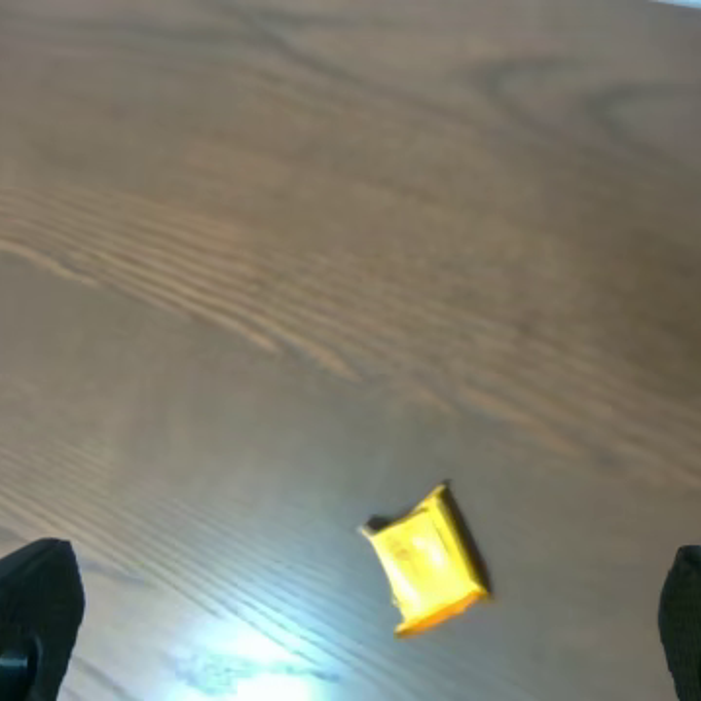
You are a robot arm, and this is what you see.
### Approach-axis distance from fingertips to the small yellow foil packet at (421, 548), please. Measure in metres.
About 0.219 m along the axis.

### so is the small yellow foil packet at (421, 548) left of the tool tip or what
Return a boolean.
false

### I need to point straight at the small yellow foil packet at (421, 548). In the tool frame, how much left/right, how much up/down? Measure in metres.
Move 0.033 m to the right and 0.201 m down.

